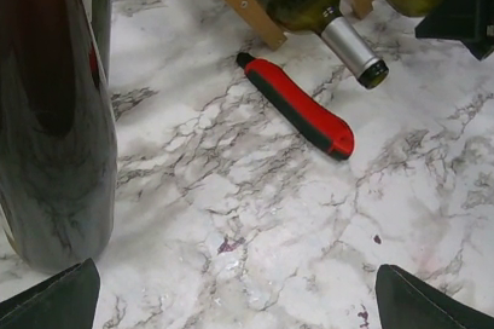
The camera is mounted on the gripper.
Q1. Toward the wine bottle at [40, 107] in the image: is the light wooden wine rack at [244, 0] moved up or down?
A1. down

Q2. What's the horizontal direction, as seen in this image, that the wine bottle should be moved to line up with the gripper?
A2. right

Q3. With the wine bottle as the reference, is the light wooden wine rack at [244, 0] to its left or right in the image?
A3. right

